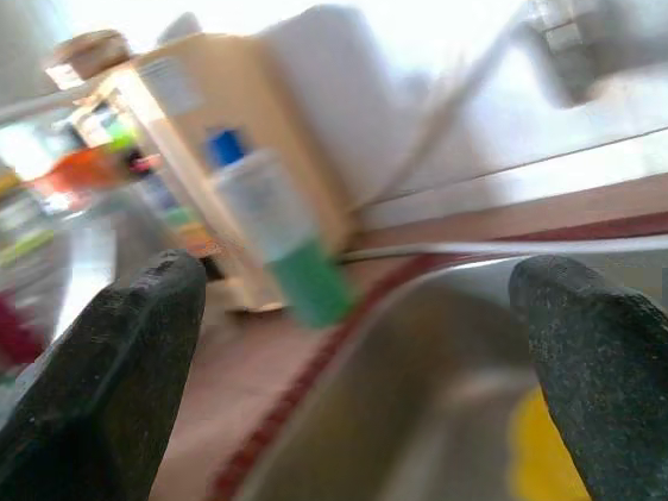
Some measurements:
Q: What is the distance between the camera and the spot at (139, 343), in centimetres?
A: about 6.6 cm
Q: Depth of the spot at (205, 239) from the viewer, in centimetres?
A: about 47.1 cm
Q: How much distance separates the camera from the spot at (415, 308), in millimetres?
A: about 448 mm
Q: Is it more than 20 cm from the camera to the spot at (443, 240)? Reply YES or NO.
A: YES
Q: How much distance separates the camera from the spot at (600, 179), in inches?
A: about 16.0 in
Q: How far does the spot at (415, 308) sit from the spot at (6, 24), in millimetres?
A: about 843 mm
